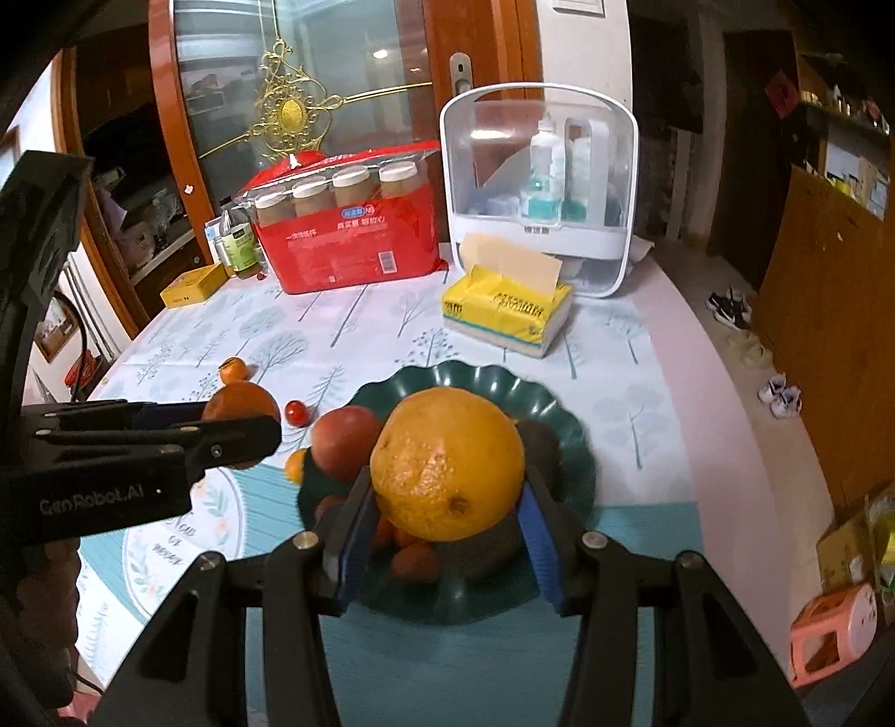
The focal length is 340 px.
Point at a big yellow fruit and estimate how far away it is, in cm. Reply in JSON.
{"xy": [448, 458], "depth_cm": 9.4}
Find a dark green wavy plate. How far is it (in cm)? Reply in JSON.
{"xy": [448, 602], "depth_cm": 19.8}
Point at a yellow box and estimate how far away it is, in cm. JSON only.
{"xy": [194, 286], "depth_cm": 59.2}
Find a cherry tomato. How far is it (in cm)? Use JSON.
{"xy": [296, 412], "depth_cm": 32.6}
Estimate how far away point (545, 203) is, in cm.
38.2
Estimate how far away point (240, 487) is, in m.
0.288
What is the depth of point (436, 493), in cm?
9.3
